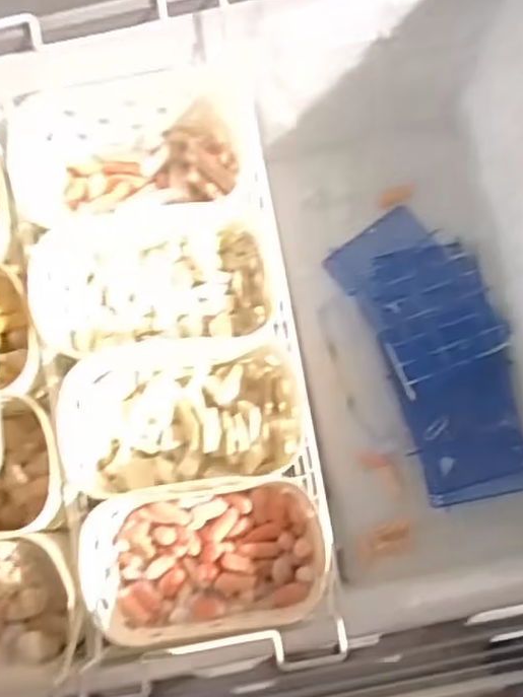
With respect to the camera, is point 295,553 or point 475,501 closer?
point 295,553

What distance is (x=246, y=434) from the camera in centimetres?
75.6

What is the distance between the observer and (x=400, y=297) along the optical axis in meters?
1.041

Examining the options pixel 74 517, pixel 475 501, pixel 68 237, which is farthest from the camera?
pixel 475 501

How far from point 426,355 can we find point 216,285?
336 millimetres

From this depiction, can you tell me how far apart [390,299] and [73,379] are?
49.3cm

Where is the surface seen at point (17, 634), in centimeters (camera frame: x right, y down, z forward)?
(-27.7, 32.6, 73.4)

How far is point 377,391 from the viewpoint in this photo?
977mm

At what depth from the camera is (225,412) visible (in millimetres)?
788

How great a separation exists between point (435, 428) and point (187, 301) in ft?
1.282

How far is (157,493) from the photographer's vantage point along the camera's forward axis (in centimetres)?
75.7

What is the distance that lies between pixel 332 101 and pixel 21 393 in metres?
0.558

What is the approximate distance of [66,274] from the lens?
829mm

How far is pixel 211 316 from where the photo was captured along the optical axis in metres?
0.828

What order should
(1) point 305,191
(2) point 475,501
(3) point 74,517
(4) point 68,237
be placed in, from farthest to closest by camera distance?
(1) point 305,191 → (2) point 475,501 → (4) point 68,237 → (3) point 74,517

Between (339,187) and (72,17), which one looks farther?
(339,187)

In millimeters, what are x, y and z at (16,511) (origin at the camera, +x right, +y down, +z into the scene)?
(-310, 211, 850)

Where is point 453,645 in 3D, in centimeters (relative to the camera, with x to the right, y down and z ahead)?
(17.6, 27.3, 58.6)

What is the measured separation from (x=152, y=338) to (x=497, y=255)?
48.9 centimetres

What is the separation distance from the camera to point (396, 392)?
0.976 m

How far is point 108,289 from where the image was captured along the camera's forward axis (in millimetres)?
829

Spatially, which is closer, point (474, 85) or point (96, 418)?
point (96, 418)

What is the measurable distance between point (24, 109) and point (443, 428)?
66.3 centimetres
